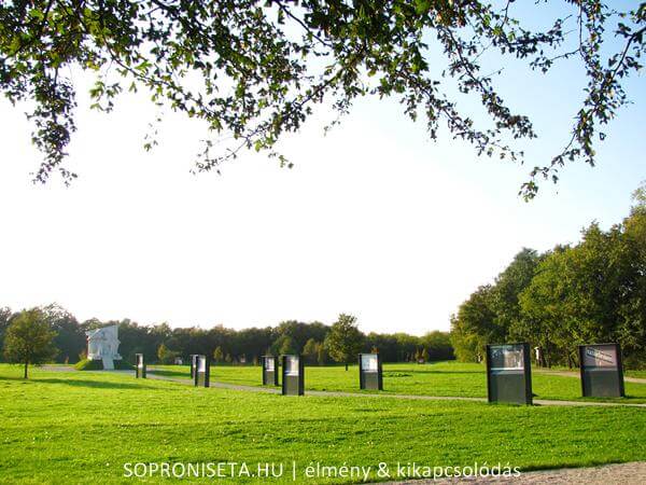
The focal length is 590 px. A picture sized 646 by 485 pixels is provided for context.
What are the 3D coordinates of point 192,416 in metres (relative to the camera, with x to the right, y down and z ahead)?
(-2.99, 3.98, 13.55)

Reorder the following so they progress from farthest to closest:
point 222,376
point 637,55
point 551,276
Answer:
point 551,276 > point 222,376 > point 637,55

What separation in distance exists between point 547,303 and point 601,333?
7.35 m

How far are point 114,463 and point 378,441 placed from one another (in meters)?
4.17

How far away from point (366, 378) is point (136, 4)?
19717mm

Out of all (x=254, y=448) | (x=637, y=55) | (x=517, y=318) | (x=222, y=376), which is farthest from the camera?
(x=517, y=318)

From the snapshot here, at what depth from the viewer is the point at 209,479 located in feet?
23.6

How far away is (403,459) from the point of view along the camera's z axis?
8.20 meters

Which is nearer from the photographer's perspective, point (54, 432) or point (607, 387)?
point (54, 432)

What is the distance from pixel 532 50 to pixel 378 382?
18.4m

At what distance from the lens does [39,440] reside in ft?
32.6

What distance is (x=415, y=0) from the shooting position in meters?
5.02

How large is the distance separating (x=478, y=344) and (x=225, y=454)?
5839 centimetres

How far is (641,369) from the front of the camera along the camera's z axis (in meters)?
40.5

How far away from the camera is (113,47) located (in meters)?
6.98

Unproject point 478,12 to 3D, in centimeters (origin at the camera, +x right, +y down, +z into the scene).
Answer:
(179, -264, 680)

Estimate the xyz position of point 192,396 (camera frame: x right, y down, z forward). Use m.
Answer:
(-4.54, 5.32, 20.53)

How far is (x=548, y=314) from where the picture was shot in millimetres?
46906

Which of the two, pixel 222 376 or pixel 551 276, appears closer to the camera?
pixel 222 376

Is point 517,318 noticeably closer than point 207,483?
No

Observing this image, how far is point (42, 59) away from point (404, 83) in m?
4.33

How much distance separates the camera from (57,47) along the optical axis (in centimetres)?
680

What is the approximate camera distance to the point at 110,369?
5541 cm
